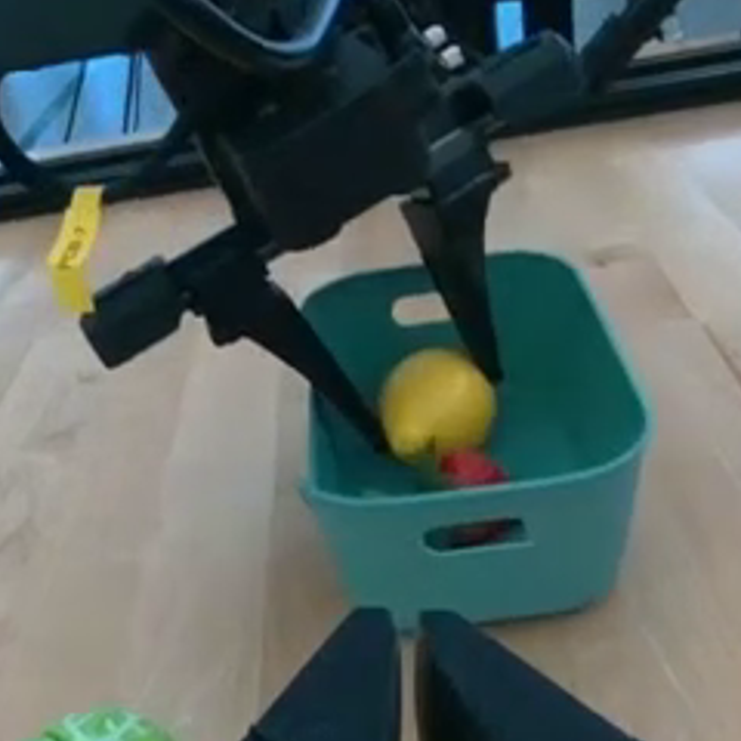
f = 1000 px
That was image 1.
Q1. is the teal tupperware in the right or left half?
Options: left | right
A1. right

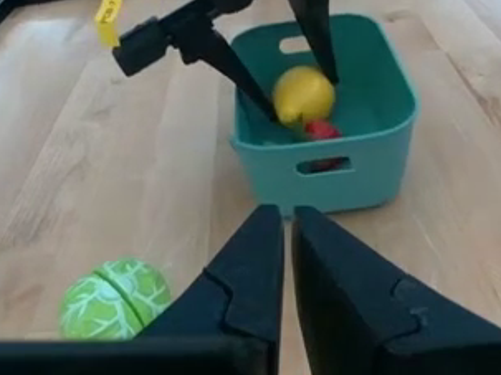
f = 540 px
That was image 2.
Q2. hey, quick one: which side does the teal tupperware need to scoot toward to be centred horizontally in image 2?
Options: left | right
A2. left

